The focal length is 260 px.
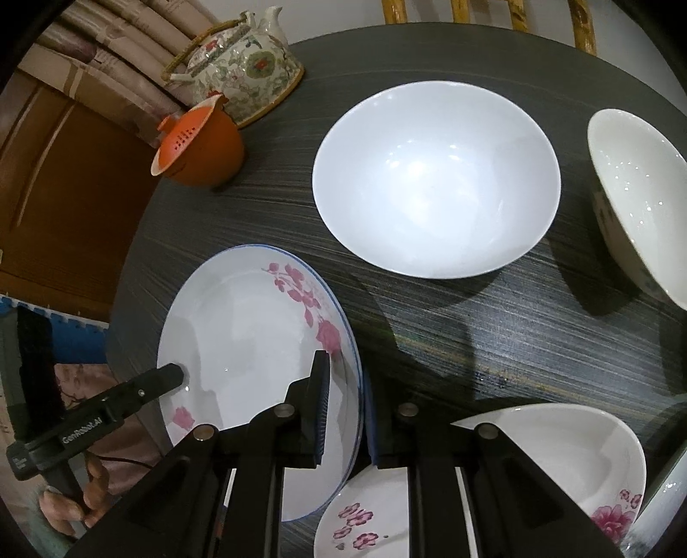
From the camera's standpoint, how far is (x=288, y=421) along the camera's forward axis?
7.1cm

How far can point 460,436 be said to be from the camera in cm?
6.3

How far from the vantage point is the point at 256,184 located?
0.209m

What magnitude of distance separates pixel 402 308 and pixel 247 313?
10.0cm

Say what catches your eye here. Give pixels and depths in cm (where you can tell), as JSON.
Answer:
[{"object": "cream bowl", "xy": [640, 202]}, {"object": "large plain white bowl", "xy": [436, 180], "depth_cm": 13.1}, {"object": "floral teapot", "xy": [241, 73], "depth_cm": 19.2}]

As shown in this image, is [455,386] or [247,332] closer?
[455,386]

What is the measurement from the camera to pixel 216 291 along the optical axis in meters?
0.174

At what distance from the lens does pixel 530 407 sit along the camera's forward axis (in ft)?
0.242

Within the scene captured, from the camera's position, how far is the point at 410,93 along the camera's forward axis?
0.374 feet

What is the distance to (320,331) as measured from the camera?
14.1cm

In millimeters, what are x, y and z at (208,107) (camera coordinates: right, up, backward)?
(-118, 159, -175)

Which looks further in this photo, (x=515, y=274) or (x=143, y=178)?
(x=143, y=178)

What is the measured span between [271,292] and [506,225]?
13.6cm

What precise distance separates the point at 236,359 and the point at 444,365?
0.132m

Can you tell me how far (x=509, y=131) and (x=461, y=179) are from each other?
4.0cm

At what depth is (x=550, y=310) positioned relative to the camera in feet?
0.345

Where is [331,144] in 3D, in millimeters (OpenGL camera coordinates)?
(-5, 73, -122)

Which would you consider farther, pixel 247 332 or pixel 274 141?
pixel 274 141
